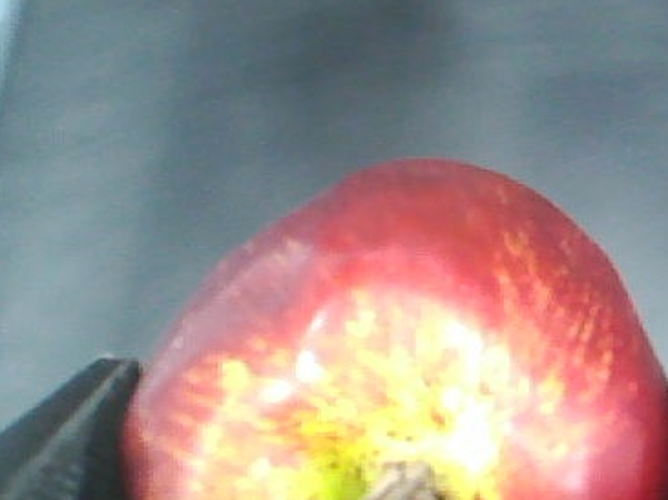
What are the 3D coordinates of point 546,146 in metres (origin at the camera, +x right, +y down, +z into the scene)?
(0.068, -0.033, 0.285)

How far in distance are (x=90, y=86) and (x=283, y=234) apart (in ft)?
0.683

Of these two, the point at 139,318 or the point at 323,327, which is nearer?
the point at 323,327

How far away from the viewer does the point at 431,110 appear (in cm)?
29.2

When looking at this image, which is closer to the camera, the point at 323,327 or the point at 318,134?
the point at 323,327

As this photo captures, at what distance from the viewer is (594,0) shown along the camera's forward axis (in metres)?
0.296

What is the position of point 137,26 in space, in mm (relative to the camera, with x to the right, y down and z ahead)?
(-65, -75, 307)

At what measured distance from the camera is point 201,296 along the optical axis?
0.117 metres

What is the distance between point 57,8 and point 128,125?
0.049 m

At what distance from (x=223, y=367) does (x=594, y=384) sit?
0.042 metres

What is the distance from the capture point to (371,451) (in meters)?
0.100

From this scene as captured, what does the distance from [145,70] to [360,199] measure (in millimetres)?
208

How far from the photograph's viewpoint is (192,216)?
11.39 inches

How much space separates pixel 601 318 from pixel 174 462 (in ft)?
0.165

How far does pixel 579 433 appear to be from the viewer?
0.099 metres

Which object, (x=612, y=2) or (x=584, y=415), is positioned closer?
(x=584, y=415)

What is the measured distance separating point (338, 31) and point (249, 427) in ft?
0.720

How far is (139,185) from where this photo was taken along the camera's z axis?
29.3cm

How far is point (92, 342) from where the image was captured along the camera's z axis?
0.281 meters

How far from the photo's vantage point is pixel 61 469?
0.325 ft

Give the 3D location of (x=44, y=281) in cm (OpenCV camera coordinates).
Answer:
(-8.7, 0.9, 28.7)
